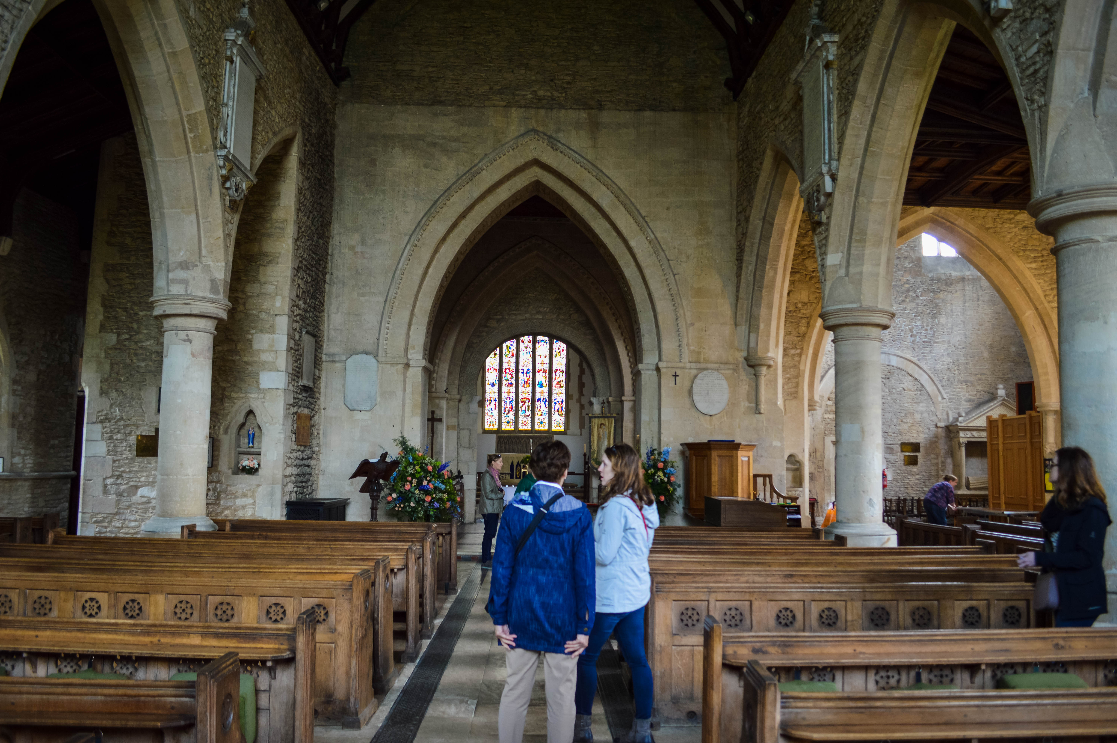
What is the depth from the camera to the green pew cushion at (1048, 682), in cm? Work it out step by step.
Edge pixels: (997, 680), (1085, 681)
Actual size across the view: about 29.6 cm
Apparent size = sqrt((1085 - 997)^2 + (681 - 680)^2) = 88 px
Focal length: about 810 px
Depth = focal length * actual size / apparent size = 810 * 29.6 / 88 = 272.5 cm
